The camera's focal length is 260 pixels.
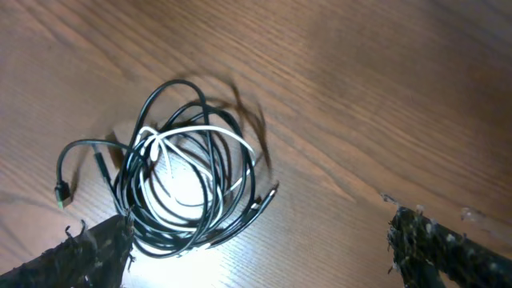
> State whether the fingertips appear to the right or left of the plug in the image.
right
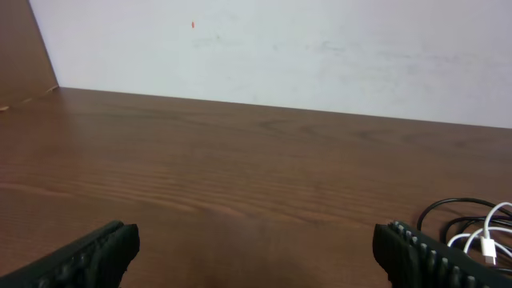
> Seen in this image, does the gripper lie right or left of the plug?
left
